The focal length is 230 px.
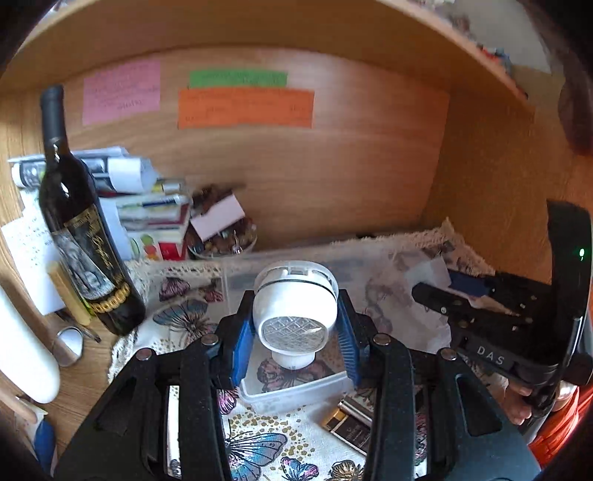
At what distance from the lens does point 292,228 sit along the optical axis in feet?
1.38

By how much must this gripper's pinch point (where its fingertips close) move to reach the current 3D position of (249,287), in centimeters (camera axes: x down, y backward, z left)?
(3.2, -16.8, 6.4)

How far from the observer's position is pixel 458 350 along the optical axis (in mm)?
100

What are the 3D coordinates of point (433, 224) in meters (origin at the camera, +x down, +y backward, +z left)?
(-0.035, -0.464, -0.322)

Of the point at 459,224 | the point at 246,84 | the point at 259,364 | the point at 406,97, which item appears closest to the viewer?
the point at 259,364

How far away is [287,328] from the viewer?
9.8 cm

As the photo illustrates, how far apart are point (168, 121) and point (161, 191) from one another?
0.363 feet

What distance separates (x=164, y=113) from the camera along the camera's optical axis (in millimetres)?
252

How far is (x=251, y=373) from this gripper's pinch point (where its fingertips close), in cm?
12.8

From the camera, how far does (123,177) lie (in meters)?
0.18

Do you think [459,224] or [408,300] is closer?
[408,300]

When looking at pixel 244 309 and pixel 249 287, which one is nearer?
pixel 244 309

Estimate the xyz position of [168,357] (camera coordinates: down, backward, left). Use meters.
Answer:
(0.046, -0.069, 0.050)

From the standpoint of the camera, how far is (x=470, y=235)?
0.36 metres

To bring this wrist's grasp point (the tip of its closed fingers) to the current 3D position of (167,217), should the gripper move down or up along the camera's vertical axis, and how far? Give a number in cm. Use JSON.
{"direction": "up", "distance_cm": 5.9}

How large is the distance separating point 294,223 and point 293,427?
331mm

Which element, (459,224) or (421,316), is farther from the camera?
(459,224)

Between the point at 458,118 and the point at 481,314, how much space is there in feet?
1.45

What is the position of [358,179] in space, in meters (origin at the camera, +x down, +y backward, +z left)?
(-0.112, -0.406, -0.116)

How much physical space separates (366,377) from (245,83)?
1.152 ft

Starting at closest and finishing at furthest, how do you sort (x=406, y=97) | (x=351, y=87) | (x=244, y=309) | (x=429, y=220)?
1. (x=244, y=309)
2. (x=351, y=87)
3. (x=406, y=97)
4. (x=429, y=220)

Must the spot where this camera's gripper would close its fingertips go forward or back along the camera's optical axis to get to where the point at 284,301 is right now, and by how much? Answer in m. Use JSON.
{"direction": "back", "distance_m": 0.031}

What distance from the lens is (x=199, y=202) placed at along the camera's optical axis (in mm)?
285

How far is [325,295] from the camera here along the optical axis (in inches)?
4.11

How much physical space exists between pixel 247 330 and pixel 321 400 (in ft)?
0.49

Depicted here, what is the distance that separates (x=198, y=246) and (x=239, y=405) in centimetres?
21.1

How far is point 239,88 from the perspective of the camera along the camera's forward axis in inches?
10.54
